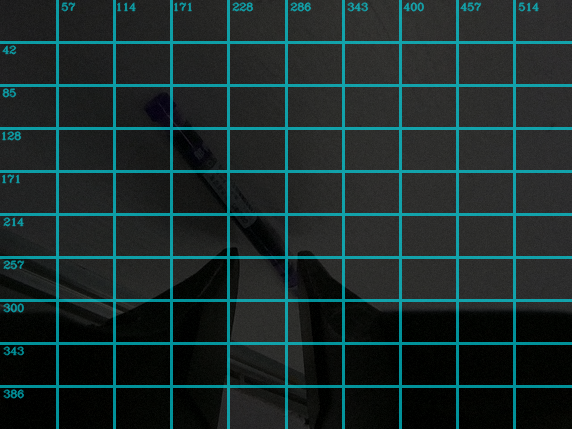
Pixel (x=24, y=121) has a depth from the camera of 116 mm.
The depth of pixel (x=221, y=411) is 102 mm.
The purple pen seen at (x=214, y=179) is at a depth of 128 mm.
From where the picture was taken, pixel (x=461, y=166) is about 146 mm away.
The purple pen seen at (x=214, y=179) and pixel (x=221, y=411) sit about 76 mm from each other.
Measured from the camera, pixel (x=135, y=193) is 137 mm away.
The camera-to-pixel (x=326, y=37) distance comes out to 109 mm.
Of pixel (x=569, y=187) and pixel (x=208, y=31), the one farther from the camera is pixel (x=569, y=187).
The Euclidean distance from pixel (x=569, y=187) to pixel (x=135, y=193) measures 192 mm.
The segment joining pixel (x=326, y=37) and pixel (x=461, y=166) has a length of 80 mm.
